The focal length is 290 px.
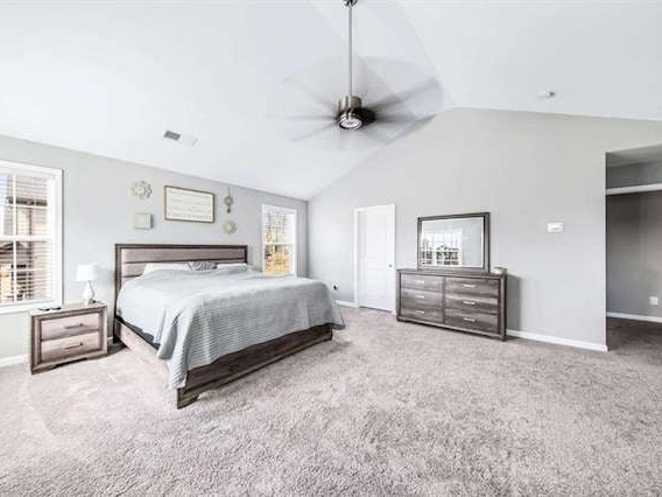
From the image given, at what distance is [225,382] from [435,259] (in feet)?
11.7

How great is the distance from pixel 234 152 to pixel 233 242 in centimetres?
165

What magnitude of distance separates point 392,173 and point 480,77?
86.1 inches

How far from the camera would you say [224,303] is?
8.07 ft

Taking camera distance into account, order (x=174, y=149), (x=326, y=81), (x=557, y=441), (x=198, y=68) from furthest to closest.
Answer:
(x=174, y=149), (x=326, y=81), (x=198, y=68), (x=557, y=441)

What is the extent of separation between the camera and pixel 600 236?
11.5 feet

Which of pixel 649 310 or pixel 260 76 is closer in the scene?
pixel 260 76

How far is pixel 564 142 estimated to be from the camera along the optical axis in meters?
3.68

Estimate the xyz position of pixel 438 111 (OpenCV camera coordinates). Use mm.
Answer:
(1663, -2127, 4518)

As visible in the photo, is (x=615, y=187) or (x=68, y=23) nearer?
(x=68, y=23)

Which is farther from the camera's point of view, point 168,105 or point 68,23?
point 168,105

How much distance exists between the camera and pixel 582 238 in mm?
3619

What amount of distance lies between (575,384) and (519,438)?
3.95 feet

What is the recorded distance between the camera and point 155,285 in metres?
3.16

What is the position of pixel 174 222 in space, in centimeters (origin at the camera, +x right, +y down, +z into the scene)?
(-237, -40, 425)

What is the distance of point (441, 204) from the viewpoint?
15.4ft

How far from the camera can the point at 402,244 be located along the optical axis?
511 centimetres

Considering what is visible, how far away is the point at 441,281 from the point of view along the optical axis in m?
4.30

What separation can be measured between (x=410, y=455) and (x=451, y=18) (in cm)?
314

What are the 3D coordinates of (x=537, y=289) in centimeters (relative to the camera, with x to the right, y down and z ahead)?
(274, 55, 391)

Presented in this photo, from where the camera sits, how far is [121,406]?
2154 millimetres

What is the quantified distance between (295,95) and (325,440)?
3.34 metres

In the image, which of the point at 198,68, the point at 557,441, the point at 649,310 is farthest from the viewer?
the point at 649,310
